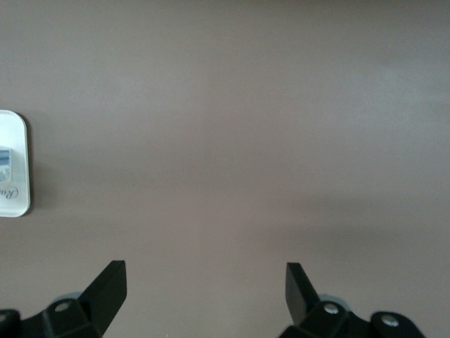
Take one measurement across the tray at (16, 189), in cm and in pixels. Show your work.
Actual size ≈ 21.4 cm
Opposite edges: (15, 113), (15, 217)
Apparent size = 217 - 113 = 104 px
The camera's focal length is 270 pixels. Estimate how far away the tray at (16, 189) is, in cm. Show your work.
Depth = focal length * actual size / apparent size = 270 * 21.4 / 104 = 55.6 cm
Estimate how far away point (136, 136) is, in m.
0.551
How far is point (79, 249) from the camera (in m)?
0.585
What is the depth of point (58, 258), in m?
0.587
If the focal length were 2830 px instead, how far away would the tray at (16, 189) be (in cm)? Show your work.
Depth = focal length * actual size / apparent size = 2830 * 21.4 / 104 = 582.3 cm
